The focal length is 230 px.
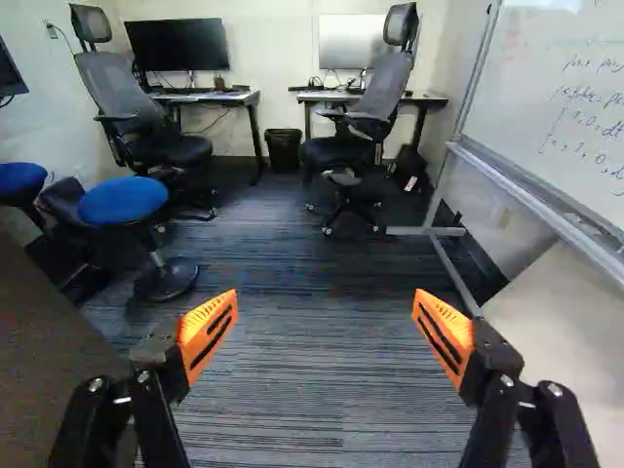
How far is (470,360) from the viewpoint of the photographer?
0.374 feet

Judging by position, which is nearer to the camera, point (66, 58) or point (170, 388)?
point (170, 388)

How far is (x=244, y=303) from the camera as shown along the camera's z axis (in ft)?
3.97

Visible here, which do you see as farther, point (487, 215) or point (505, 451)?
point (487, 215)

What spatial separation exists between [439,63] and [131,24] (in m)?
2.59

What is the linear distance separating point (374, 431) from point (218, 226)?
155.5cm

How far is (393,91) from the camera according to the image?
129.5 centimetres

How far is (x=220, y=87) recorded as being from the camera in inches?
87.31

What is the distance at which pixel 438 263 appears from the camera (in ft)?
4.70

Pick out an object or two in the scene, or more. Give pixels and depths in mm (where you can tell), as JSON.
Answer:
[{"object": "bin", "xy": [284, 149], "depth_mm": 2405}, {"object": "door", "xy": [50, 361]}]

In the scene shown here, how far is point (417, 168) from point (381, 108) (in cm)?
89.7

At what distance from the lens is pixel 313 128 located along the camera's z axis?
2466 millimetres

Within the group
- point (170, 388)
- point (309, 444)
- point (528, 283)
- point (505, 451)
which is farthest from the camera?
point (528, 283)

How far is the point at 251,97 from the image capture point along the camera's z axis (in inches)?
80.06

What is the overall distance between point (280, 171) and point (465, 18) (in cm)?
196.4

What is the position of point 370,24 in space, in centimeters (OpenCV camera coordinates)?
(39.8, -175.9, 183.7)

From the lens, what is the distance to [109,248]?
152.1 cm

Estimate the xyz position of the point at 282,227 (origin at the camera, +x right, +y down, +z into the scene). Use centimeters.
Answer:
(-29.3, -12.1, 174.1)
